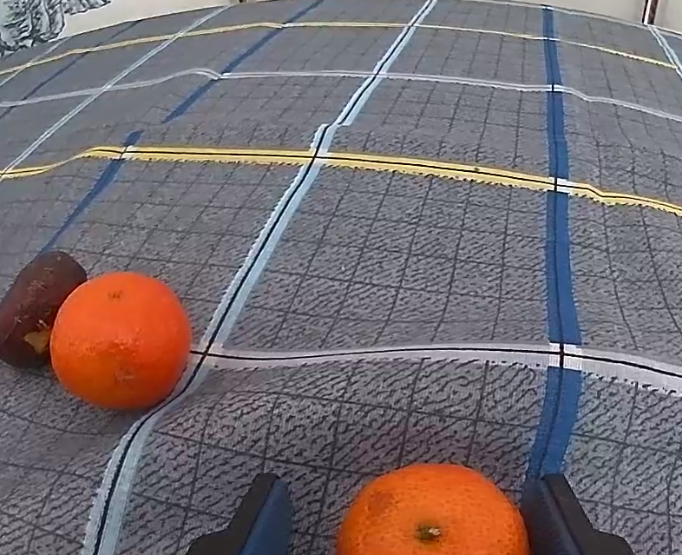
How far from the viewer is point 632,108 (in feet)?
0.874

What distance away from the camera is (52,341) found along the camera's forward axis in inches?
5.30

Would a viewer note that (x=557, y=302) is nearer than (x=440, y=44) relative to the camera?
Yes

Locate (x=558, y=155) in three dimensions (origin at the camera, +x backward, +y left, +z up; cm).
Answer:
(-22.7, -9.8, 5.8)

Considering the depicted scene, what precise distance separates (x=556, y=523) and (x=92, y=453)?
12.4cm

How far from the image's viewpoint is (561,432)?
12.6 cm

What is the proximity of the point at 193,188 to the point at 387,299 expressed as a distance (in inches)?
4.38

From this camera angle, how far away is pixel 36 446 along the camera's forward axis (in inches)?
5.51

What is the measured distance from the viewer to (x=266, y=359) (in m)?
0.156

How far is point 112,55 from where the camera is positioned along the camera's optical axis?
0.424 meters

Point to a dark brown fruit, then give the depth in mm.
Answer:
[29, 308], 147 mm

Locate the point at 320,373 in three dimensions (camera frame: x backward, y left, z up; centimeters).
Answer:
(-14.7, 0.6, -2.6)

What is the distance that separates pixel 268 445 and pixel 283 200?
0.367ft

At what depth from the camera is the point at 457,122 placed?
0.253m

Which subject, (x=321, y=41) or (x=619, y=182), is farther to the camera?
(x=321, y=41)

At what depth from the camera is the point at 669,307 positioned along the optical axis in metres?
0.155

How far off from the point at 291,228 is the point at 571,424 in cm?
12.2

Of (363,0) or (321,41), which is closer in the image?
(321,41)
